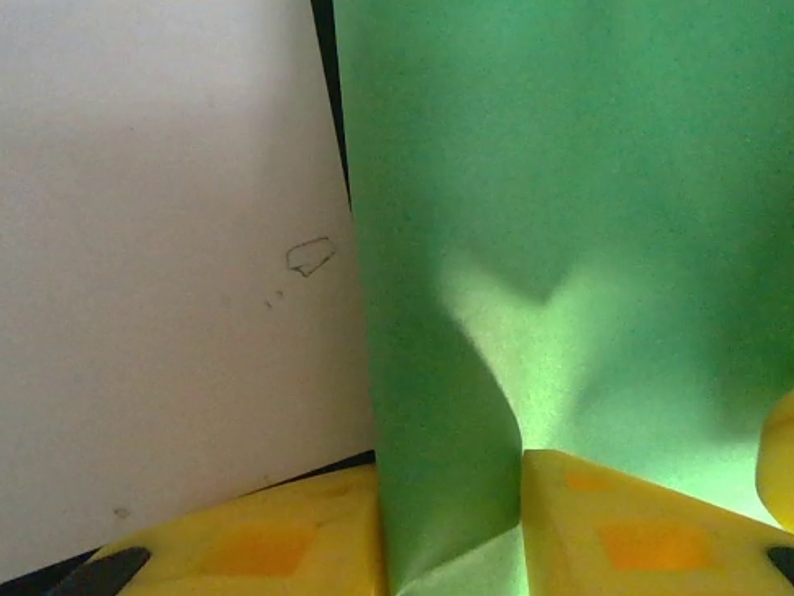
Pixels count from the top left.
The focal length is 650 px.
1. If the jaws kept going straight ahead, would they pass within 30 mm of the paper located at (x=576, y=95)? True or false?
False.
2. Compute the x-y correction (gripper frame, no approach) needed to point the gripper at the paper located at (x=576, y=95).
17 mm to the right, 51 mm up.
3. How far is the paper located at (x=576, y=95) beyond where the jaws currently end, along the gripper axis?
Approximately 21 mm.
